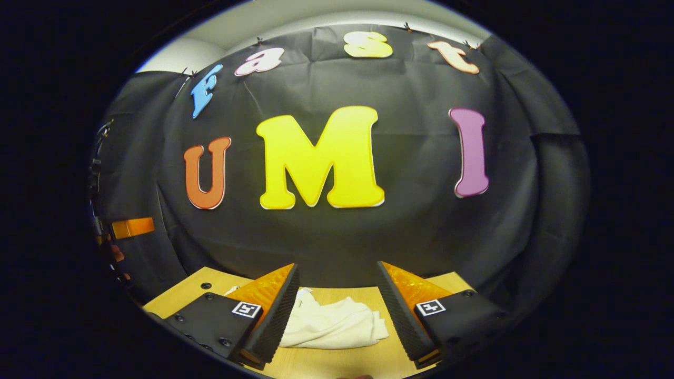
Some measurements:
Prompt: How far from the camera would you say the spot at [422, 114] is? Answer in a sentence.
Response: Judging by eye, the spot at [422, 114] is 40.1 centimetres from the camera.

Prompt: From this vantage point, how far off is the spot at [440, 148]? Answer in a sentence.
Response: The estimated depth of the spot at [440, 148] from the camera is 39.5 centimetres.

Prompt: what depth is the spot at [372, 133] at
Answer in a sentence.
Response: Looking through the camera, the spot at [372, 133] is about 42.3 centimetres away.

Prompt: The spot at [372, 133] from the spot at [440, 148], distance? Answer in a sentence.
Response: A straight line from the spot at [372, 133] to the spot at [440, 148] would be 20.0 centimetres long.

